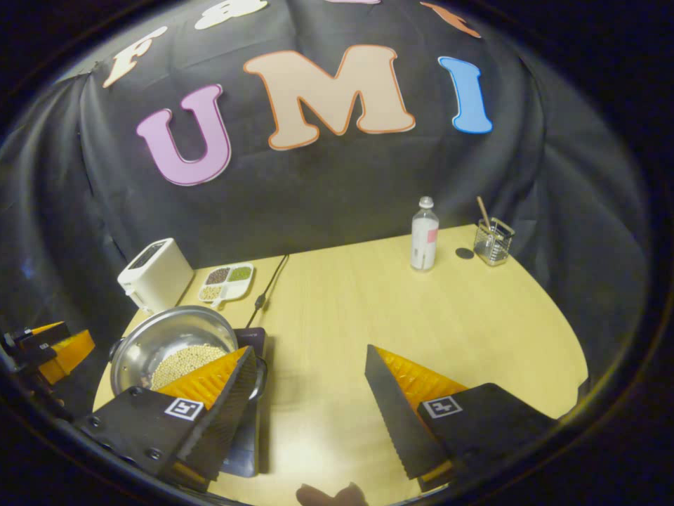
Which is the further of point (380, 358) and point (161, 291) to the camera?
point (161, 291)

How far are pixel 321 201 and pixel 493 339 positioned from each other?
1.797ft

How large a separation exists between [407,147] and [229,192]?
485mm

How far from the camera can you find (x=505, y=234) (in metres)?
0.474

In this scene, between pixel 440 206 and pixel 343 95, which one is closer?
pixel 343 95

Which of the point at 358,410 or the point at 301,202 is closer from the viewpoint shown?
the point at 358,410

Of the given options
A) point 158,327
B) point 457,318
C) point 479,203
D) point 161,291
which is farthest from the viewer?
point 479,203

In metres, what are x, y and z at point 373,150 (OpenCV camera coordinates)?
(0.097, -0.290, 0.510)

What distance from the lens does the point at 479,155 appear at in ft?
1.713

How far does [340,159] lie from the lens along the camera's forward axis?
519 mm

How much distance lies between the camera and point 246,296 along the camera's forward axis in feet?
1.748

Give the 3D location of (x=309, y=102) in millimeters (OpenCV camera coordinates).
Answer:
(-52, -400, 416)

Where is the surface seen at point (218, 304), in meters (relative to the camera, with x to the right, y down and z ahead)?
(-0.299, 0.150, 0.505)

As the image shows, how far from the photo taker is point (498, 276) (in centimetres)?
46.1

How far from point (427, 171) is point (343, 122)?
0.888ft

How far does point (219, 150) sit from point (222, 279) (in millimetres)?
400

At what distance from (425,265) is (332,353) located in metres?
0.317

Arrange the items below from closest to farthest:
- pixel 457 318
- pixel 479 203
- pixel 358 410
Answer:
1. pixel 358 410
2. pixel 457 318
3. pixel 479 203

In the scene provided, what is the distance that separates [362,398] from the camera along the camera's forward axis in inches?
11.27

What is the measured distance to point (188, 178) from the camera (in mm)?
474

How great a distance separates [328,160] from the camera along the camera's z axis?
0.517m

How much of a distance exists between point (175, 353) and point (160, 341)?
4.1 centimetres

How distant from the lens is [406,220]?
2.122 ft
